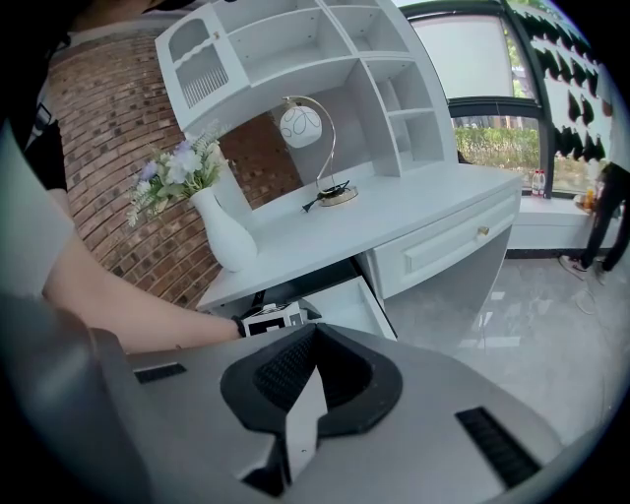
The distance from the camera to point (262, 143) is 921 mm.
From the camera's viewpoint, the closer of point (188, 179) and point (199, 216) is point (188, 179).
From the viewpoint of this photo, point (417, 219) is 236 mm away.
